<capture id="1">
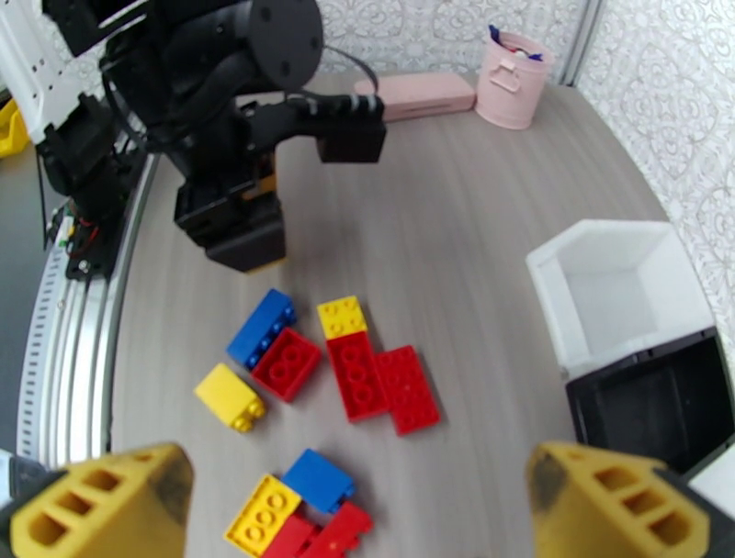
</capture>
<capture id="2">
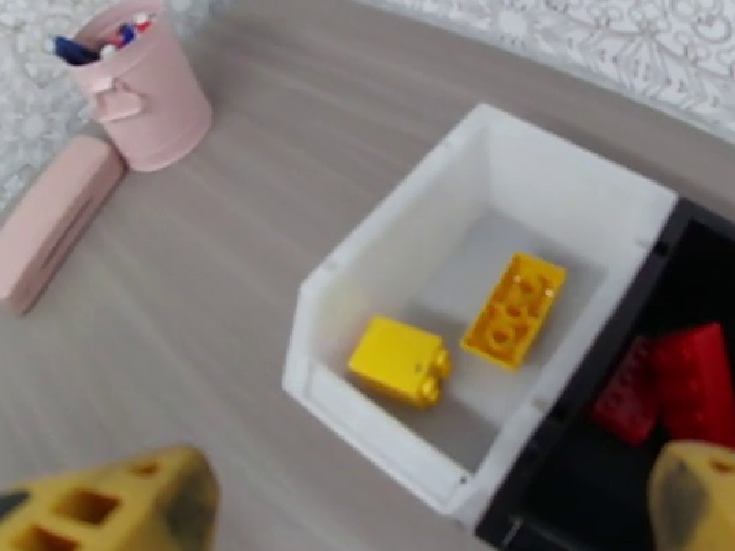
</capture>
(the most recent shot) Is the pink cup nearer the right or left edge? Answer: left
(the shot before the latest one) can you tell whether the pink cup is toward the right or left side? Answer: right
